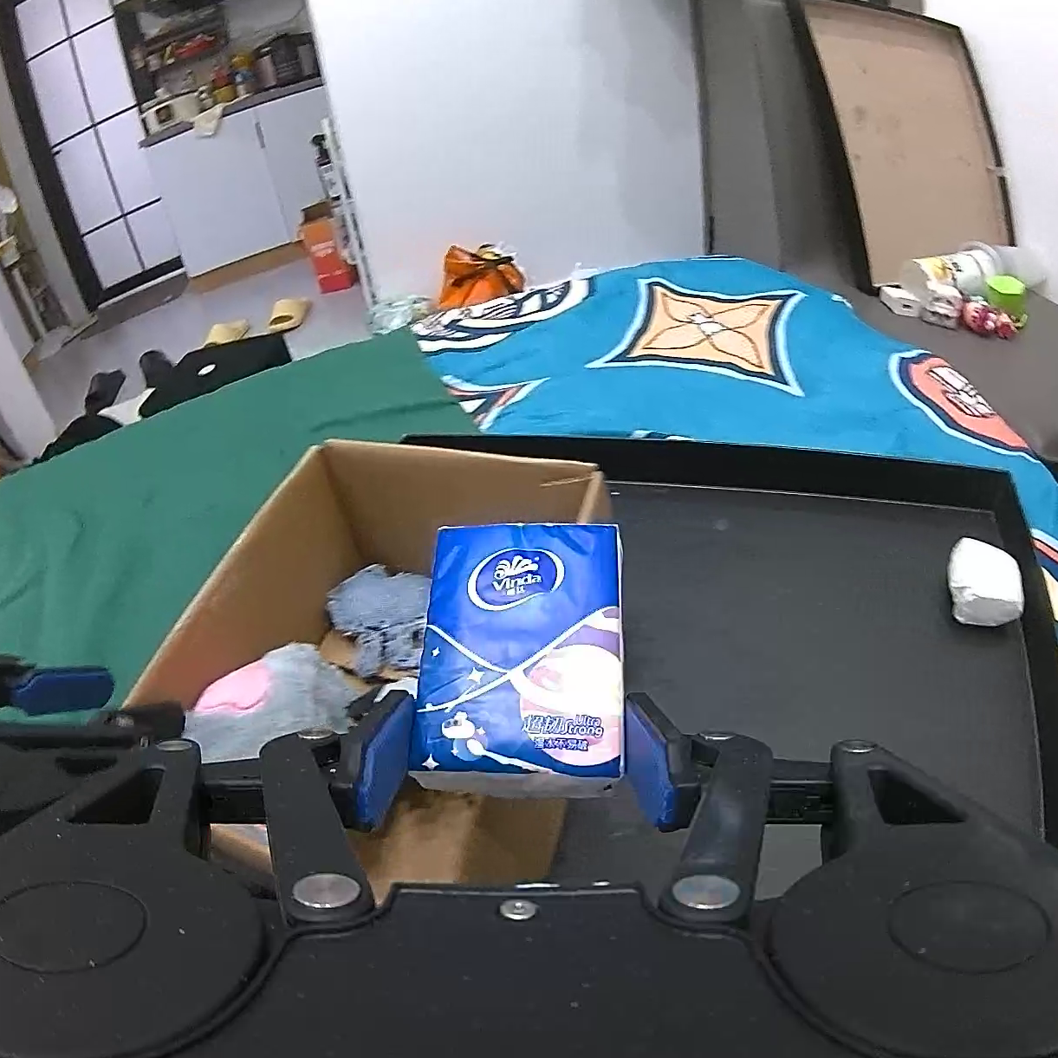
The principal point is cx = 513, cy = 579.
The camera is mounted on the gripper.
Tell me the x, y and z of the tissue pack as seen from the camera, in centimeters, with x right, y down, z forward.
(0.1, 2.1, 12.9)
